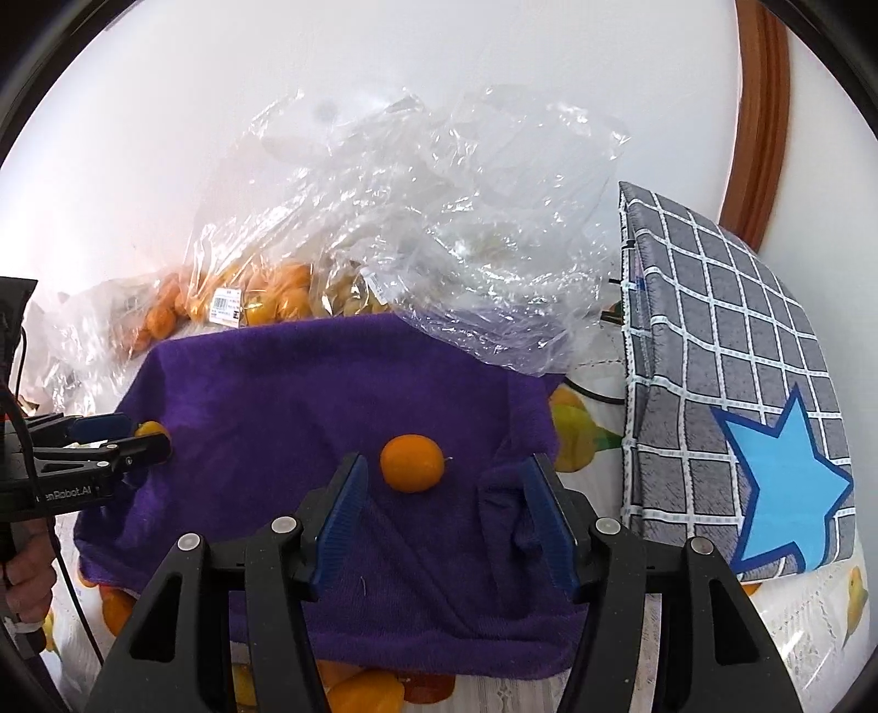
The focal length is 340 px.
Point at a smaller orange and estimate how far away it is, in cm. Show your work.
Position in the image: (412, 461)
Endpoints: (381, 469), (443, 457)
Span in pixels = sqrt((443 - 381)^2 + (469 - 457)^2) = 63 px
Real span: about 3.3 cm
Depth = focal length * real span / span in pixels = 340 * 3.3 / 63 = 17.8 cm
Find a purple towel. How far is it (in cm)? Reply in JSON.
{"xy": [443, 585], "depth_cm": 14.2}
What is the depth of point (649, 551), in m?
0.066
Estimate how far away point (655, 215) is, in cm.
23.1
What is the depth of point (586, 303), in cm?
20.2
